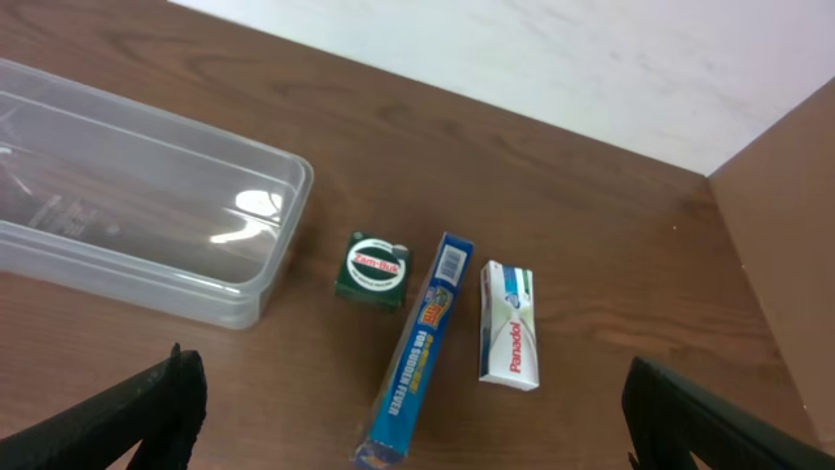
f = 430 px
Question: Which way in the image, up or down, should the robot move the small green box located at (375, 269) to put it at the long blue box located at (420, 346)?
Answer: down

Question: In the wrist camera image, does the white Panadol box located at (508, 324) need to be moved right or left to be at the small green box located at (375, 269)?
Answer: left

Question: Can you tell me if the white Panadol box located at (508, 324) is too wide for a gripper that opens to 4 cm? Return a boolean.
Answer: true

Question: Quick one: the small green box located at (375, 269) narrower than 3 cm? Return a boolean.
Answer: false

